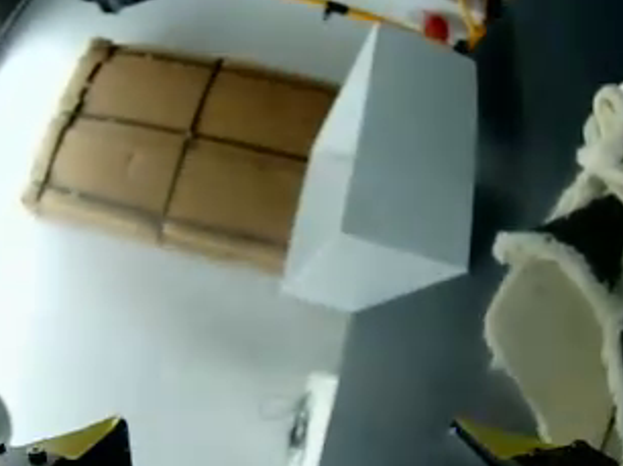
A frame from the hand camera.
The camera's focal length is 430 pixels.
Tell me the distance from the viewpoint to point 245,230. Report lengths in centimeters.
150.6 cm

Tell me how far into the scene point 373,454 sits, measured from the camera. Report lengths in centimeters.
49.5 cm

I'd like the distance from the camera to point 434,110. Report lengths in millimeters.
468 mm

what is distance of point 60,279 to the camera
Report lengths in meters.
1.450 m

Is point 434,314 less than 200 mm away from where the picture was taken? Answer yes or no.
no

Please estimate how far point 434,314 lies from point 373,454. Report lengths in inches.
8.0 in

